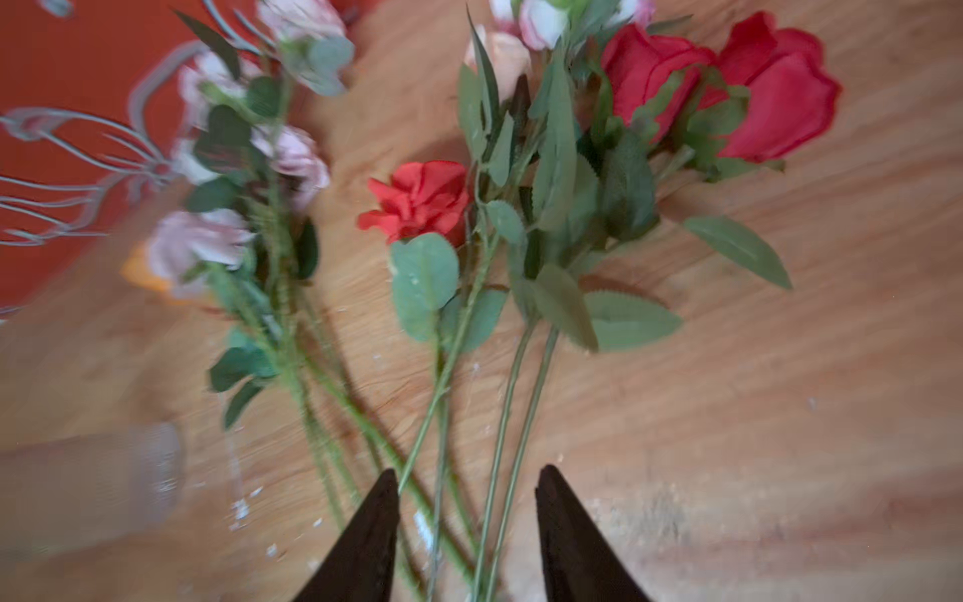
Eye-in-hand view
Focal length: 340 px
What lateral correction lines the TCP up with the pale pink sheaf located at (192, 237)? 217 mm to the left
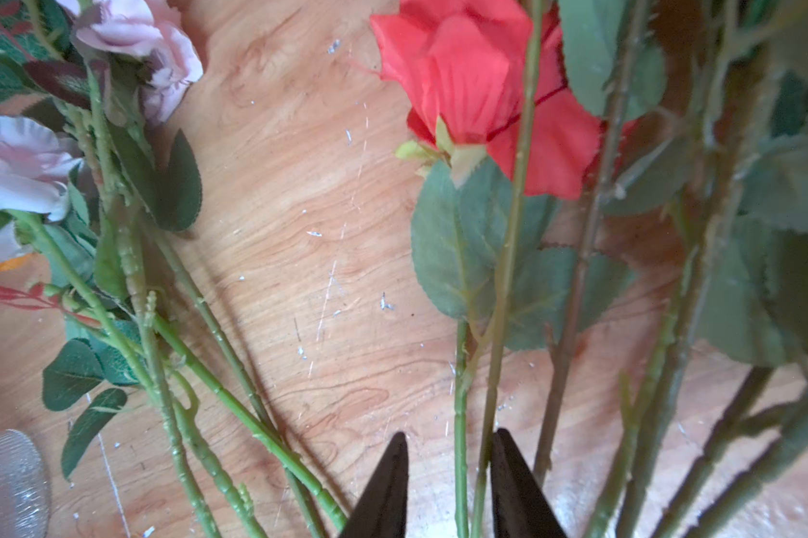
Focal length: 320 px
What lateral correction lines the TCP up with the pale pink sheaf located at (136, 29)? 148 mm to the left
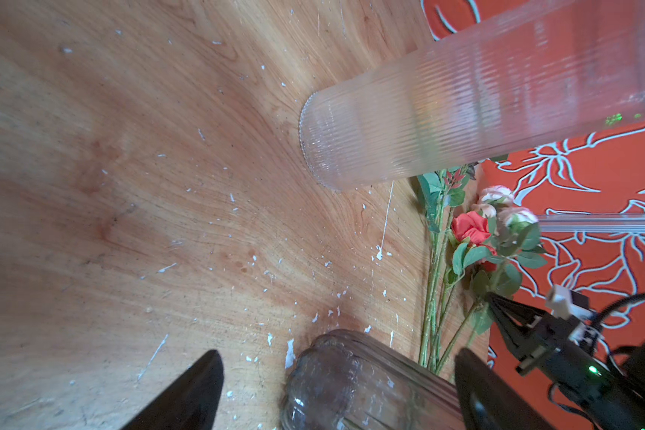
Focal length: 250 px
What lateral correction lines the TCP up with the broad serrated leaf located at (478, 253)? 246 mm to the right
